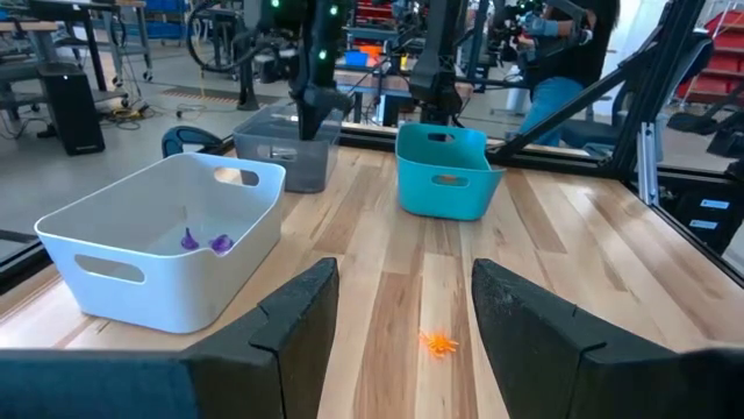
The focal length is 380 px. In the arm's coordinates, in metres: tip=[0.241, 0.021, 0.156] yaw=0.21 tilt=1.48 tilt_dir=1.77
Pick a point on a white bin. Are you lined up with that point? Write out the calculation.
White bin: at (143, 283)
Where the gripper would land if lowered straight down: below the picture
Error right in the picture ≈ -0.175 m
Error up in the picture ≈ 0.139 m
Picture right, in the arm's axes = (cos(yaw), sin(yaw)) = (cos(0.21), sin(0.21)) = (0.978, 0.208)
Picture up, in the arm's axes = (-sin(yaw), cos(yaw)) = (-0.208, 0.978)
Move = error right · picture right + error up · picture up = -0.175 · (0.978, 0.208) + 0.139 · (-0.208, 0.978) = (-0.200, 0.100) m
New position = tip + move = (0.241, 0.021) + (-0.200, 0.100) = (0.041, 0.121) m
Length of the move = √((-0.200)² + 0.100²) = 0.224 m
Lined up (within 0.02 m)? 0.224 ≥ 0.02, so no
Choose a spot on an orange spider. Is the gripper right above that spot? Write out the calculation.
Orange spider: at (440, 345)
Where the gripper would land if lowered straight down: below the picture
Error right in the picture ≈ 0.057 m
Error up in the picture ≈ 0.151 m
Picture right, in the arm's axes = (cos(yaw), sin(yaw)) = (cos(0.21), sin(0.21)) = (0.978, 0.208)
Picture up, in the arm's axes = (-sin(yaw), cos(yaw)) = (-0.208, 0.978)
Move = error right · picture right + error up · picture up = 0.057 · (0.978, 0.208) + 0.151 · (-0.208, 0.978) = (0.024, 0.160) m
New position = tip + move = (0.241, 0.021) + (0.024, 0.160) = (0.265, 0.181) m
Length of the move = √(0.024² + 0.160²) = 0.162 m
Lined up (within 0.02 m)? 0.162 ≥ 0.02, so no
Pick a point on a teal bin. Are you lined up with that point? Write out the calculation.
Teal bin: at (448, 178)
Where the gripper would land if lowered straight down: below the picture
Error right in the picture ≈ 0.092 m
Error up in the picture ≈ 0.376 m
Picture right, in the arm's axes = (cos(yaw), sin(yaw)) = (cos(0.21), sin(0.21)) = (0.978, 0.208)
Picture up, in the arm's axes = (-sin(yaw), cos(yaw)) = (-0.208, 0.978)
Move = error right · picture right + error up · picture up = 0.092 · (0.978, 0.208) + 0.376 · (-0.208, 0.978) = (0.012, 0.387) m
New position = tip + move = (0.241, 0.021) + (0.012, 0.387) = (0.253, 0.408) m
Length of the move = √(0.012² + 0.387²) = 0.387 m
Lined up (within 0.02 m)? 0.387 ≥ 0.02, so no
